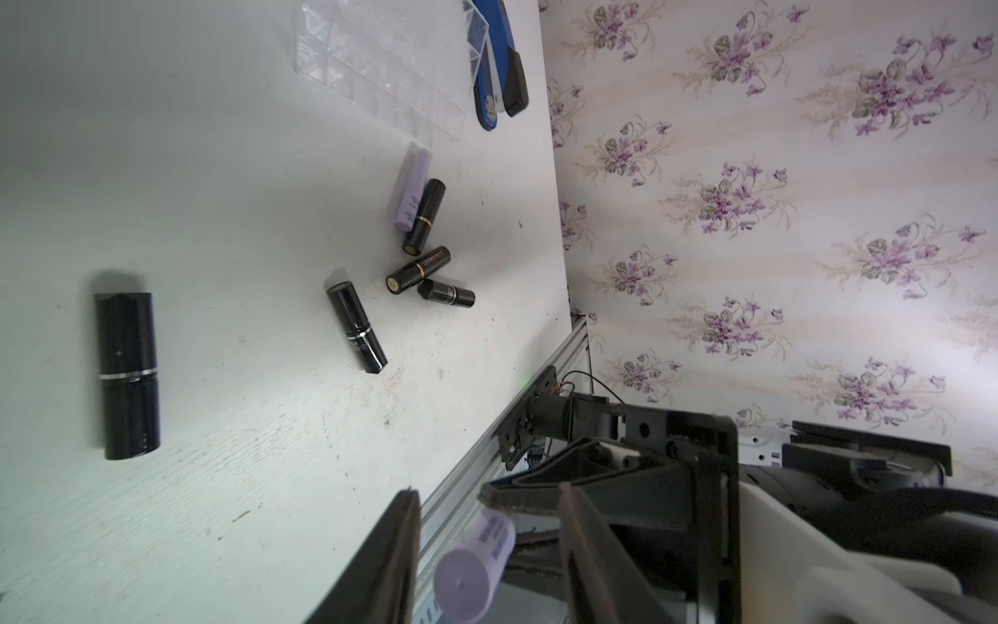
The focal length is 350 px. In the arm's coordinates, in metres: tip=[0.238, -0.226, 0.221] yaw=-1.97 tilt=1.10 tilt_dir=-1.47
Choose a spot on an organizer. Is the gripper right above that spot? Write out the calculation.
Organizer: at (379, 71)
Spot straight below the gripper: (179, 397)
Error right in the picture ≈ 0.146 m
Error up in the picture ≈ 0.246 m
Picture right, in the arm's axes = (cos(yaw), sin(yaw)) = (cos(-1.97), sin(-1.97)) = (-0.389, -0.921)
Picture up, in the arm's axes = (-sin(yaw), cos(yaw)) = (0.921, -0.389)
Move = error right × picture right + error up × picture up = 0.146 × (-0.389, -0.921) + 0.246 × (0.921, -0.389) = (0.170, -0.230) m
New position = tip + move = (0.238, -0.226) + (0.170, -0.230) = (0.408, -0.456) m
Distance to move = √(0.170² + (-0.230)²) = 0.286 m
Lined up (within 0.02 m)? 0.286 ≥ 0.02, so no
